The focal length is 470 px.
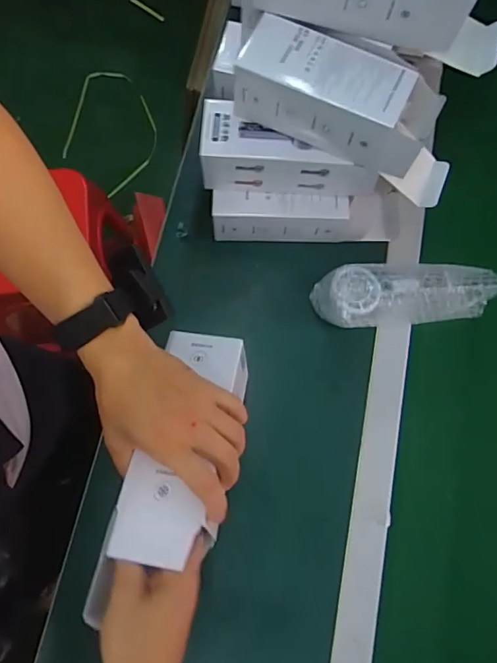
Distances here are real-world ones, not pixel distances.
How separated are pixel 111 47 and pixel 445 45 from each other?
1468 mm

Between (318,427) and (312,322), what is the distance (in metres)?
0.14

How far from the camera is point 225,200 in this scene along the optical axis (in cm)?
56.0

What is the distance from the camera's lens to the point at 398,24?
41.7cm

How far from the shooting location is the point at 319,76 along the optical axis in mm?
435

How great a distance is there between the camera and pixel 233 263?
633 millimetres

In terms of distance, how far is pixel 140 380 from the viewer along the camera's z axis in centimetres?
35.8

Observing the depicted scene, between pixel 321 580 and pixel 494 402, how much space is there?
0.31 metres

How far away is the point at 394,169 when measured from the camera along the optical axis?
47.0 centimetres

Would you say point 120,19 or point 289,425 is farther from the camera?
point 120,19

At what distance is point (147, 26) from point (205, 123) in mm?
1345

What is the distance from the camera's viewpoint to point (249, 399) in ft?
2.17

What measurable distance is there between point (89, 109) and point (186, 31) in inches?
16.09

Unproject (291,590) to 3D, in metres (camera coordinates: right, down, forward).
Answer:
(0.046, 0.282, 0.530)

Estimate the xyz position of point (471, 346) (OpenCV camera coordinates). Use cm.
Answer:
(30.0, 1.9, 64.5)

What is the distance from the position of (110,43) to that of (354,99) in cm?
149.2

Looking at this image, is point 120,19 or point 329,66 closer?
point 329,66

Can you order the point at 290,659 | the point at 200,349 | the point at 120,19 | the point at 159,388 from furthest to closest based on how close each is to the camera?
1. the point at 120,19
2. the point at 290,659
3. the point at 200,349
4. the point at 159,388

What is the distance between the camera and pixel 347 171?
1.636ft

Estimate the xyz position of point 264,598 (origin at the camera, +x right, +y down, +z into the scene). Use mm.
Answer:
(17, 291, 529)

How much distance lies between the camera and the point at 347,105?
425mm

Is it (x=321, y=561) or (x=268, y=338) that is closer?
(x=321, y=561)

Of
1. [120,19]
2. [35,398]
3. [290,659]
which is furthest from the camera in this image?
[120,19]
